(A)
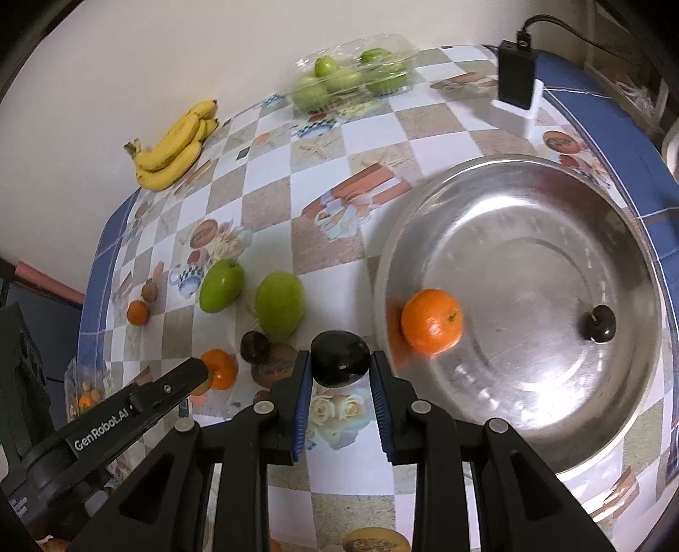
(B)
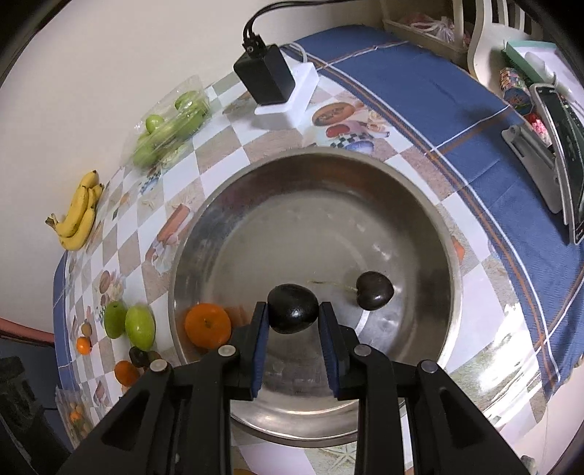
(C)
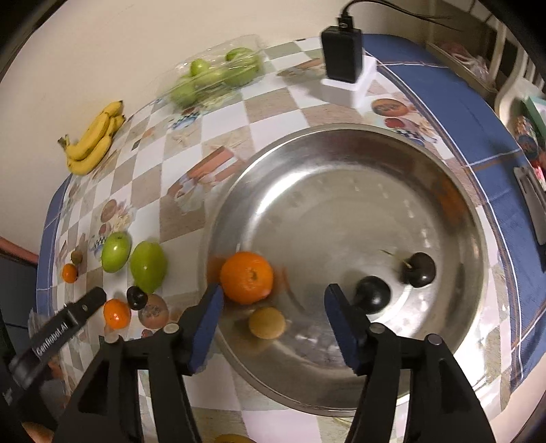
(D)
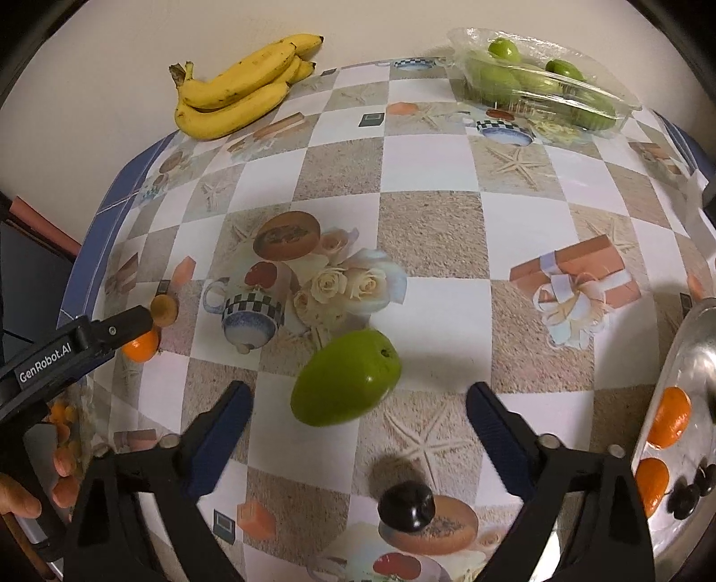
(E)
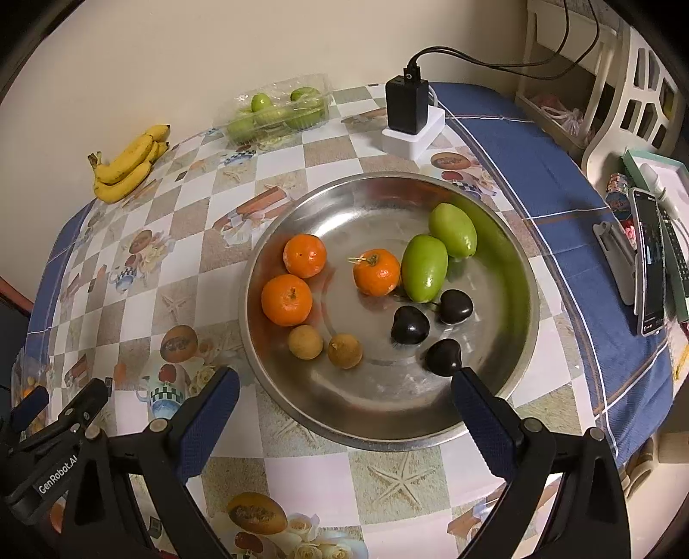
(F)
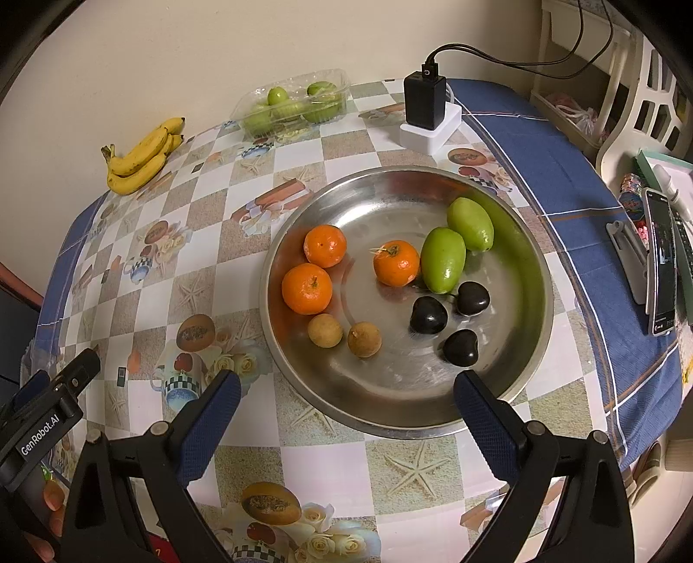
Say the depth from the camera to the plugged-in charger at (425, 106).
Roughly 23.5 cm
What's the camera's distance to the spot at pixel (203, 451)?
Roughly 6.8 cm
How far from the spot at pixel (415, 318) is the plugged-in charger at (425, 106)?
Roughly 24.0 cm
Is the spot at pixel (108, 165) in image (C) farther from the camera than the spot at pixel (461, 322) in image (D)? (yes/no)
Yes
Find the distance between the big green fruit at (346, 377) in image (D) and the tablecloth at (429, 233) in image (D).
Roughly 9.9 cm
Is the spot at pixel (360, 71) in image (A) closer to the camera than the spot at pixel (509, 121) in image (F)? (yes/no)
Yes
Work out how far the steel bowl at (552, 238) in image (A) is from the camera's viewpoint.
Roughly 15.5 cm
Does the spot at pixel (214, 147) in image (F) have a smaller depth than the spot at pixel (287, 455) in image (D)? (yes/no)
No
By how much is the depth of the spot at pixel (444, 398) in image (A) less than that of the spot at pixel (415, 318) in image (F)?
3.8 cm
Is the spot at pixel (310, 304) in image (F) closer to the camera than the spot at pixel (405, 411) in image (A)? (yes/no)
No
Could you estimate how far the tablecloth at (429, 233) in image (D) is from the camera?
Roughly 15.7 cm
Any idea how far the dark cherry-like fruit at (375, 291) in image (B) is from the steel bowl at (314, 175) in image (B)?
Roughly 11.1 cm
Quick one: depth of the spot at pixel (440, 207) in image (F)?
Roughly 24.2 cm
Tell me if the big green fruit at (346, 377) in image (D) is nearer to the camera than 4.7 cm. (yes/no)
No
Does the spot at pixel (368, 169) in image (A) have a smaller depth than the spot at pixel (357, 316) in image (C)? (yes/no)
No
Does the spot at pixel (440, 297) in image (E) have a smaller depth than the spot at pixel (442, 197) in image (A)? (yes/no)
No
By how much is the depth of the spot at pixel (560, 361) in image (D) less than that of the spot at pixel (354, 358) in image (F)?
8.7 cm
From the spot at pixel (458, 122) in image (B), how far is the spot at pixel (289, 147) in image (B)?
Roughly 20.0 cm
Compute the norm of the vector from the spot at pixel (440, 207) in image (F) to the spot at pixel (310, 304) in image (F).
Roughly 15.9 cm
